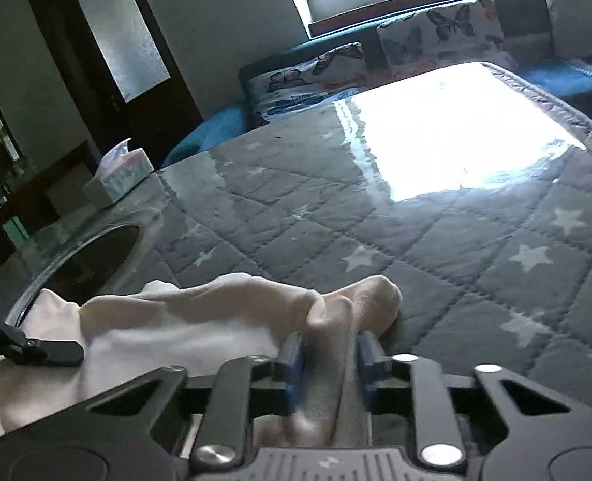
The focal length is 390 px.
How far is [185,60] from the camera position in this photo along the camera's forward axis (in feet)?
6.418

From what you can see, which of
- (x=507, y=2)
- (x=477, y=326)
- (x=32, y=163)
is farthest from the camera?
(x=32, y=163)

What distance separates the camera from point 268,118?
66.33 inches

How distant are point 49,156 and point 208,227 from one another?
2.796m

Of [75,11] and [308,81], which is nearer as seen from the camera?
[308,81]

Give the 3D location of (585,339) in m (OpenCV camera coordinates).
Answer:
(0.115, 0.040, 0.119)

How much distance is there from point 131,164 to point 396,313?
64.3 centimetres

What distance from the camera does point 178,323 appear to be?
0.193 metres

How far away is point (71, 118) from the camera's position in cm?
224.8

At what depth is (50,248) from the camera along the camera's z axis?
638mm

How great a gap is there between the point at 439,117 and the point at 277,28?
1.758 m

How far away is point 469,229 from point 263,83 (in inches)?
69.93

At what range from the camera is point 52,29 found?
6.414 feet

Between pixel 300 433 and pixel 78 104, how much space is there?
2.751 m

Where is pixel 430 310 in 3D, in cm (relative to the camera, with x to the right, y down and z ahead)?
(6.3, 3.3, 17.2)

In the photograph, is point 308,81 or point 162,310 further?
point 308,81

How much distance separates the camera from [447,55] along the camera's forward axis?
1.500 m

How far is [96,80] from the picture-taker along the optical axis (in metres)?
2.289

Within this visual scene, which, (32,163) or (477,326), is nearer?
(477,326)

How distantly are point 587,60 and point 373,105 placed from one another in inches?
59.80

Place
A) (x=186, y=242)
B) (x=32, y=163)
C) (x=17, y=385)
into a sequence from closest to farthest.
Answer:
1. (x=17, y=385)
2. (x=186, y=242)
3. (x=32, y=163)

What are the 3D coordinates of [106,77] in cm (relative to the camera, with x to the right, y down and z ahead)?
(-136.1, -114.8, 232.6)

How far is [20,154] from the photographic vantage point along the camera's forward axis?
2.459 m
